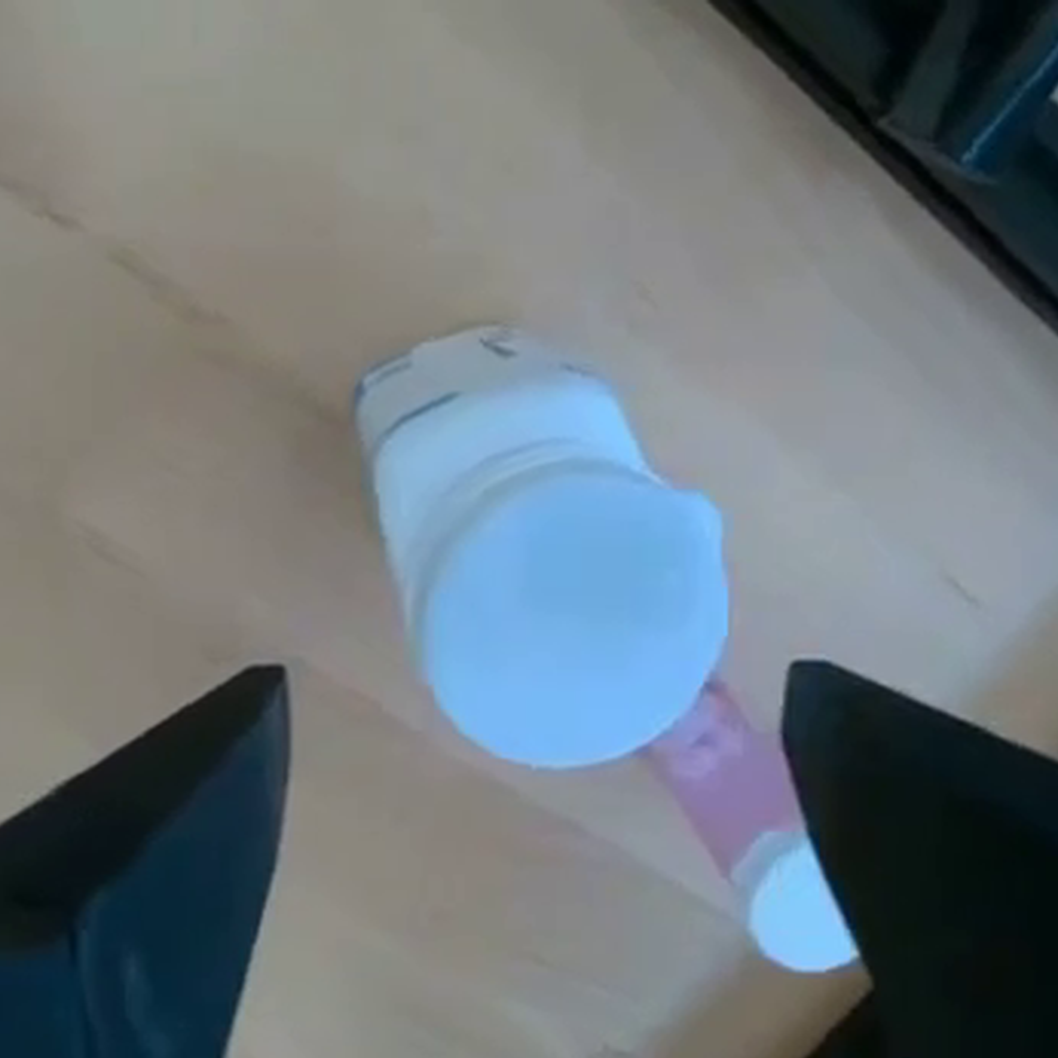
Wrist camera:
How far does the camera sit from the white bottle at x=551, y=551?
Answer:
approximately 118 mm
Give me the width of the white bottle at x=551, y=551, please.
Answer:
approximately 39 mm
